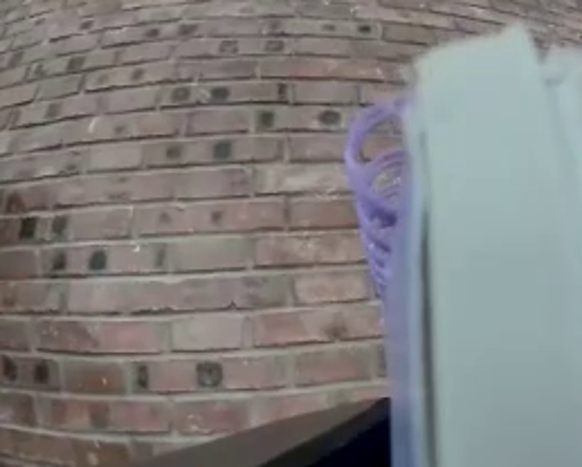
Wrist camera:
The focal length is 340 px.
Query: Determine whether point x=282, y=243 is located at a distance greater than 30 inches from the camera.
Result: No
Query: Using depth, how far is point x=282, y=243 from point x=205, y=63?
Result: Around 15.4 inches
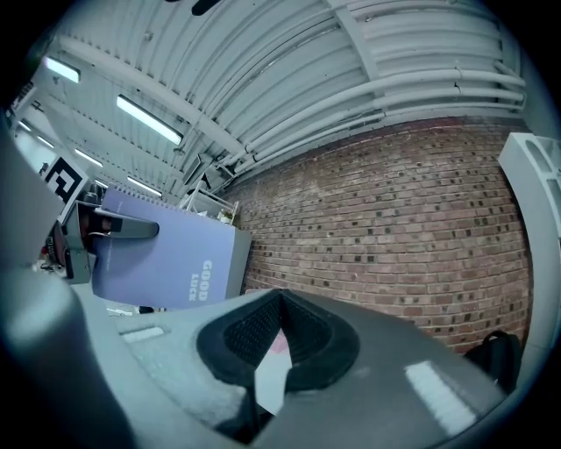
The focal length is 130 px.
Query: Determine whether point x=328, y=187 is located at a distance greater than 70 inches from the camera.
Result: No
Query: Using depth, how far is point x=280, y=319 from point x=220, y=200?
Result: Around 70.6 inches
